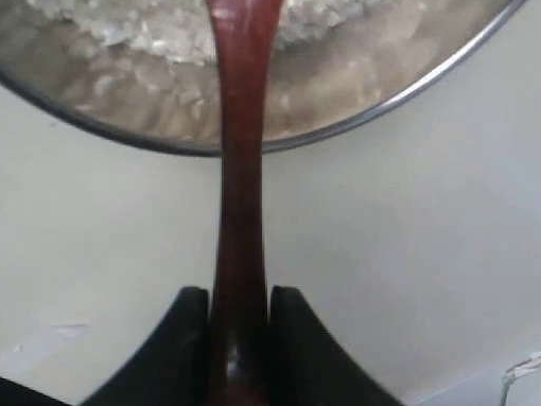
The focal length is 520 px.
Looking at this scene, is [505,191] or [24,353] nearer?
[24,353]

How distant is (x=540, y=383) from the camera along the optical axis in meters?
0.52

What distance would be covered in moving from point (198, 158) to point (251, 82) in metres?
0.12

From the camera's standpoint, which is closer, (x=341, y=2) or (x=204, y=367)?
(x=204, y=367)

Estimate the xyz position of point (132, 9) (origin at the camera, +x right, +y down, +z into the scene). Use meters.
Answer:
(-0.032, -0.045, 0.119)

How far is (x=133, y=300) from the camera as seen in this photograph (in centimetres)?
26.5

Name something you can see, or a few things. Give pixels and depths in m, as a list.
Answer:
- bowl (119,102): 0.128 m
- spoon (243,165): 0.098 m

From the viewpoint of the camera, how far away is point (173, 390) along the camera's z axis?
0.08 m

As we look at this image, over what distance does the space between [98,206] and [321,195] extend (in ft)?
0.34

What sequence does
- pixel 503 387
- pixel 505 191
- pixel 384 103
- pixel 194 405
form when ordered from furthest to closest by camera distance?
pixel 503 387 > pixel 505 191 > pixel 384 103 > pixel 194 405

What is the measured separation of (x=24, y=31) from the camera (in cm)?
11.3

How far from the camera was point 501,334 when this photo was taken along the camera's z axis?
0.44m

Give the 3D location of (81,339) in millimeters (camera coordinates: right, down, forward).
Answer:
(-100, 72, 274)

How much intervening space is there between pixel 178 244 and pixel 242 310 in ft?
0.49

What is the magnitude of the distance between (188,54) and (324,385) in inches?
3.57

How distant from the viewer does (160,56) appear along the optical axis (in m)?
0.13

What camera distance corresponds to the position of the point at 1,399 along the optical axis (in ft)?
0.89

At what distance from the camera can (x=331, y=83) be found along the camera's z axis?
14.2 centimetres
